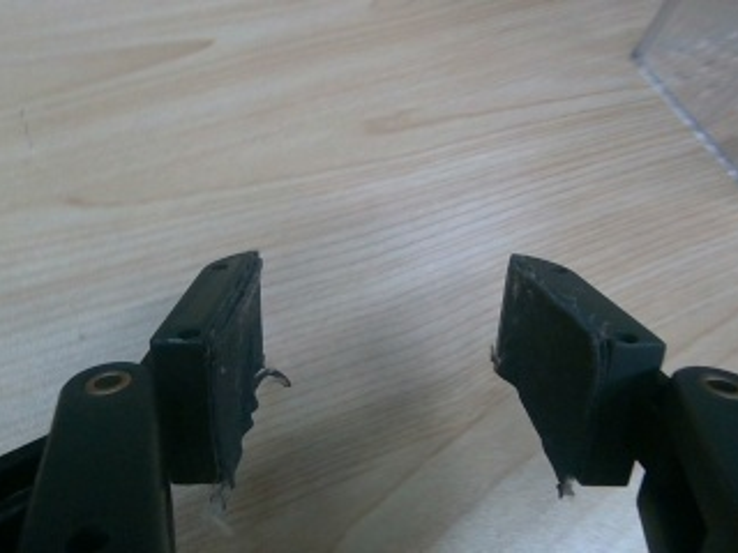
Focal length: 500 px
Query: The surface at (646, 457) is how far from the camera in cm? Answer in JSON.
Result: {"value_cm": 7.2}
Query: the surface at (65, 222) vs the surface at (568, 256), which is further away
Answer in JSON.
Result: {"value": "surface at (568, 256)"}
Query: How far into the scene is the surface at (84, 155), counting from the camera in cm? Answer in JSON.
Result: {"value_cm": 14.1}
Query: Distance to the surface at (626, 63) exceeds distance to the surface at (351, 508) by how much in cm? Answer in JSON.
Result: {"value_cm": 8.9}
